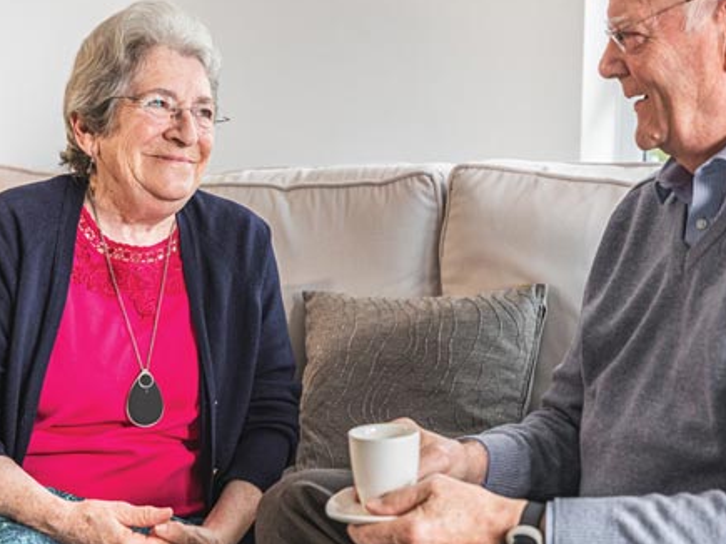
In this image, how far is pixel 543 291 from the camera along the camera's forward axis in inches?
81.6

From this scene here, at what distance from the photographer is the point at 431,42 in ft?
9.43

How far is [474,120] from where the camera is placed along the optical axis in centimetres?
284

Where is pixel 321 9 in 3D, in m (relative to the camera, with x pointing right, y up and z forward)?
(-0.09, 0.58, 2.99)

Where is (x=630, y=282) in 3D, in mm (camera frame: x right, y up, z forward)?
(328, -13, 1610)

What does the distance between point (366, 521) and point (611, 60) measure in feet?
1.97

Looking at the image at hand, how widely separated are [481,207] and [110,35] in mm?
657

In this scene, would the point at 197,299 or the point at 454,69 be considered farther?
the point at 454,69

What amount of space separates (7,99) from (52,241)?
1.16m

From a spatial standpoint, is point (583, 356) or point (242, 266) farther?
point (242, 266)

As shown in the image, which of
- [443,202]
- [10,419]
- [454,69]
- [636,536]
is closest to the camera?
[636,536]

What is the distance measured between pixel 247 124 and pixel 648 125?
5.61ft

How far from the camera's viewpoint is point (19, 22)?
2977mm

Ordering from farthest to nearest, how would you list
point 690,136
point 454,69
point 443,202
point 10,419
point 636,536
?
point 454,69, point 443,202, point 10,419, point 690,136, point 636,536

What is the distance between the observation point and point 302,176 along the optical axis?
2.42 m

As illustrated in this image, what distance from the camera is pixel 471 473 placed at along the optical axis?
157 centimetres

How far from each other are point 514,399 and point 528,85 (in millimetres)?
983

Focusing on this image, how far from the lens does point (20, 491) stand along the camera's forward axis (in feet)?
5.70

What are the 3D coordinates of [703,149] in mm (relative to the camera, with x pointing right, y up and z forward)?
(380, 138, 1463)

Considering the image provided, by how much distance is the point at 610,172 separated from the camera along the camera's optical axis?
2171 mm

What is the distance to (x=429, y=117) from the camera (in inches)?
114

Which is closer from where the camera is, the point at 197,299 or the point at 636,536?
the point at 636,536

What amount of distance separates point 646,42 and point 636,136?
11cm
